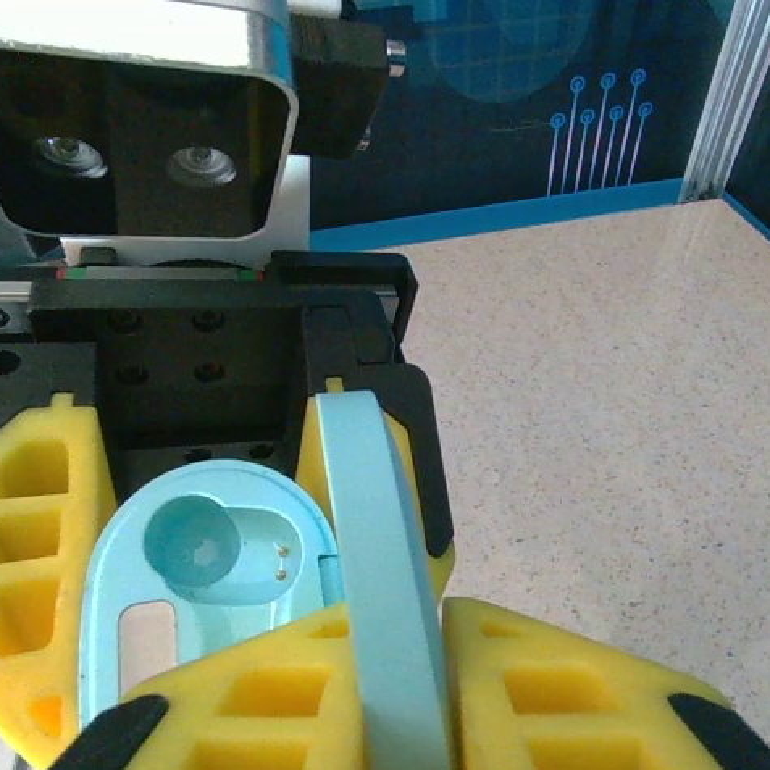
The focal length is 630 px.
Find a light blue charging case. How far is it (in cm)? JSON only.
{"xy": [225, 541], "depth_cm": 10.7}
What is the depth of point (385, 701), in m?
0.06
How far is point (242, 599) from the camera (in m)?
0.10
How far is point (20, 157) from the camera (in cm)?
8.4
